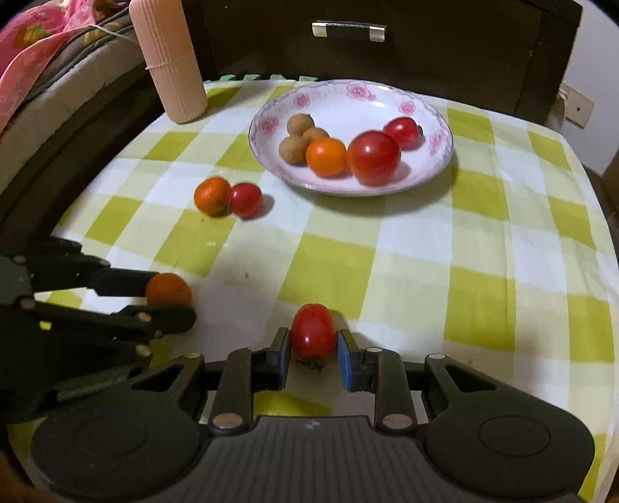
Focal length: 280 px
Q: Checking: how far is the plate at (433,170) from my camera right now (mm)?
A: 194
Q: is the small tomato at (313,331) more distant from the lens than the spot at pixel (125,69)
(Y/N)
A: N
Q: How far away does the spot at pixel (221,59) sit from the point where this was shot (mm)?
A: 350
Q: how far past the spot at pixel (500,437) is the spot at pixel (298,321), depth-wise
(Unit: mm)
A: 95
Q: Tell me the distance from the viewpoint to the spot at pixel (303,162). (Unit: mm)
A: 239
Q: Give me the depth of the spot at pixel (227,272). (Unit: mm)
A: 202
Q: Looking at this photo, what's the depth of the spot at pixel (216,335) (mm)?
A: 179
